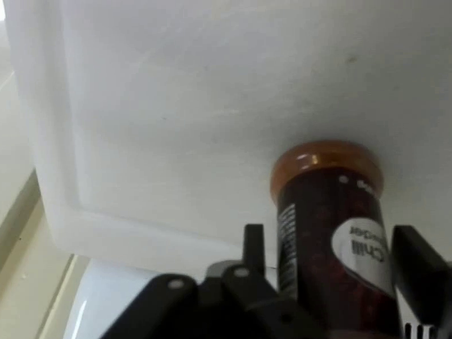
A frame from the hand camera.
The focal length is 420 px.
Of the chili powder jar and the white stove cover, the one with the larger depth is the white stove cover.
The chili powder jar is approximately 1.7 inches in width.
From the chili powder jar at pixel [330, 244] to the white stove cover at pixel [179, 160] it is 3.3 inches.
